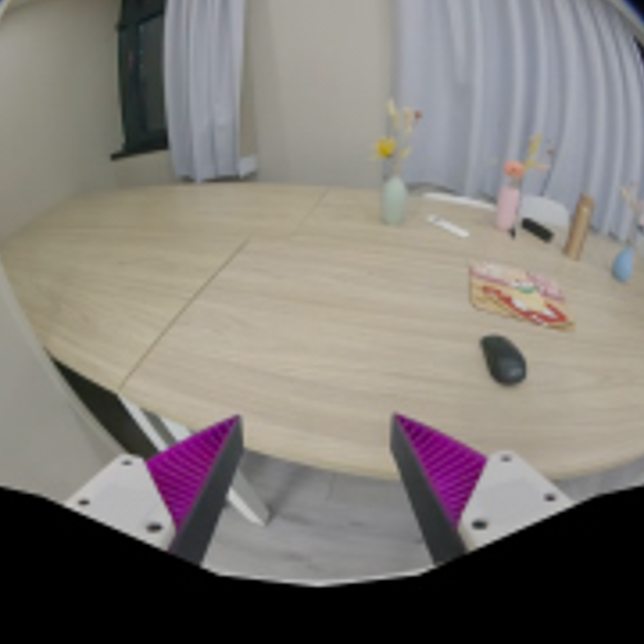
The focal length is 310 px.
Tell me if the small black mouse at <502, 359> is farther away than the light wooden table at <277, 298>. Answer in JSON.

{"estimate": false}

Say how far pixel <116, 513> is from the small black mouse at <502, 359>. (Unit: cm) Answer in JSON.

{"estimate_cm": 47.8}

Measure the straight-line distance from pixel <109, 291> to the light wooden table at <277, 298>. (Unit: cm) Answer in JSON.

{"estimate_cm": 39.8}

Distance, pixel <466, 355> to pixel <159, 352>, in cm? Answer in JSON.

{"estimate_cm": 49.0}

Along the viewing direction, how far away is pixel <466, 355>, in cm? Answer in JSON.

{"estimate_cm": 45.7}

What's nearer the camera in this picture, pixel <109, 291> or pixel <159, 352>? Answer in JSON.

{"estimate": "pixel <159, 352>"}

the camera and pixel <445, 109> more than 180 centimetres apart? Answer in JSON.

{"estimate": false}

